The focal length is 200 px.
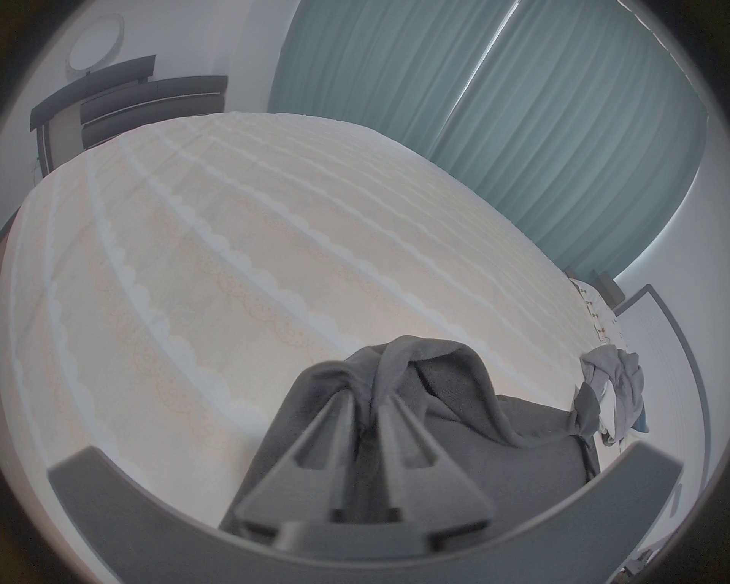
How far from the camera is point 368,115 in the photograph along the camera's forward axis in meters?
1.131

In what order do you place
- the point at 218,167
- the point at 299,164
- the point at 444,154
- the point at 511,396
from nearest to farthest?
the point at 511,396
the point at 218,167
the point at 299,164
the point at 444,154

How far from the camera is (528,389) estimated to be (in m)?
0.175

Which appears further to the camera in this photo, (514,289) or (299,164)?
(514,289)

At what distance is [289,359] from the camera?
0.115m

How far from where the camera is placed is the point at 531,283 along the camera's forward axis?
0.396 metres

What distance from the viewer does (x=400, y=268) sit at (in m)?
0.211

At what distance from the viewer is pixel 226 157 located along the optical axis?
0.733 ft

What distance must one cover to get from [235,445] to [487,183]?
153.3 cm

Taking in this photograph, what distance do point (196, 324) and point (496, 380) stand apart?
257mm

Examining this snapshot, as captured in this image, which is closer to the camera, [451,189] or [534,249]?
[451,189]

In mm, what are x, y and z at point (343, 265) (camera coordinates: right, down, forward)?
(-19, -24, 181)

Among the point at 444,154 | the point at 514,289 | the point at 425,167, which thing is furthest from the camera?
the point at 444,154

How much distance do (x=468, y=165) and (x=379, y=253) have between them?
1.324 metres

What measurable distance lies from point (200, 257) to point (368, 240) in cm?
16.6

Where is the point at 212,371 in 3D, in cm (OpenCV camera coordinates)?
(-8.7, 4.6, 9.2)

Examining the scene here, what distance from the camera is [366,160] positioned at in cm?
42.5

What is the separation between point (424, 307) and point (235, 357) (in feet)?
0.537

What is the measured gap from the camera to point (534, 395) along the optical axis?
17.3 cm

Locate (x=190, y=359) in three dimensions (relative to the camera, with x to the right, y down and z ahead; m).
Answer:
(-0.102, 0.040, 0.089)

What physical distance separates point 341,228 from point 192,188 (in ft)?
0.600

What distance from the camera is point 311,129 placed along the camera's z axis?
0.474 metres

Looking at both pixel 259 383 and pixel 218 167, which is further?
pixel 218 167
